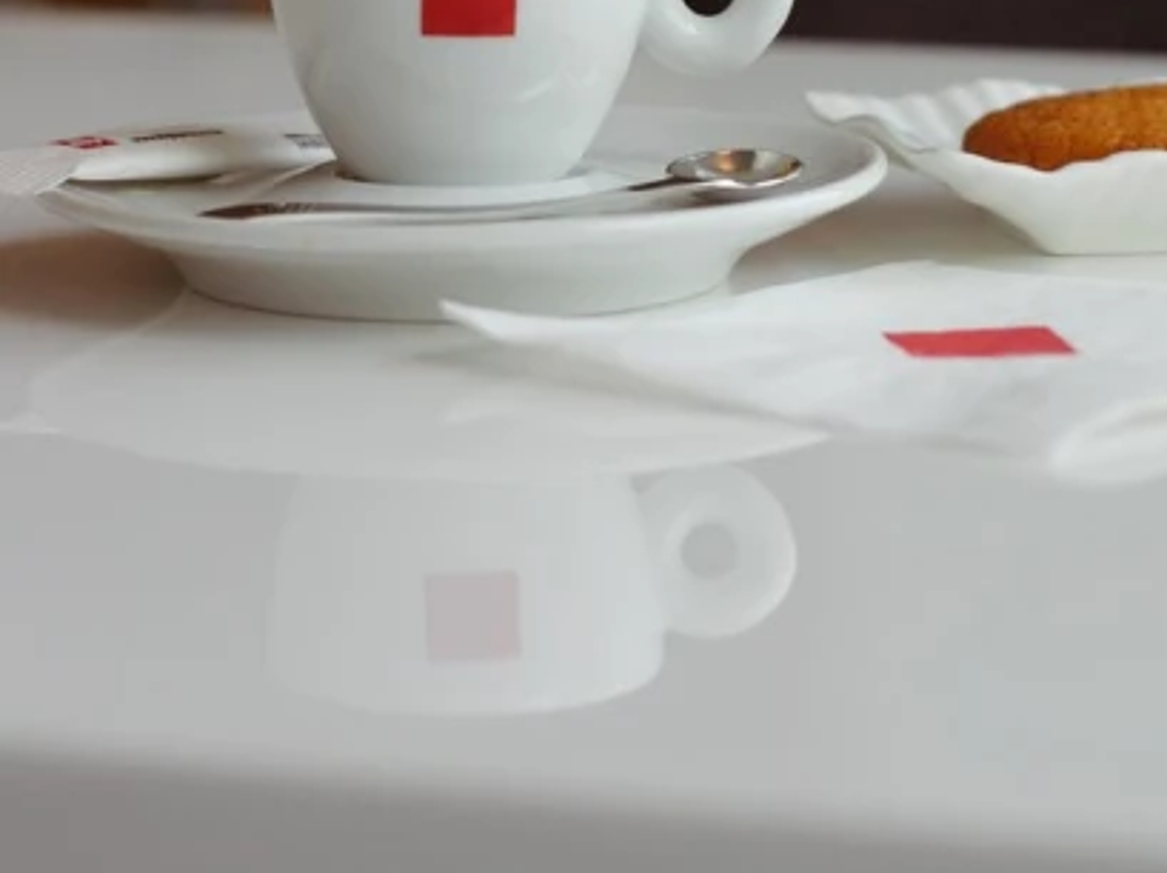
How long is the white saucer, measured along its longest visible side in centimeters? No need to be exact. Just the number.

14

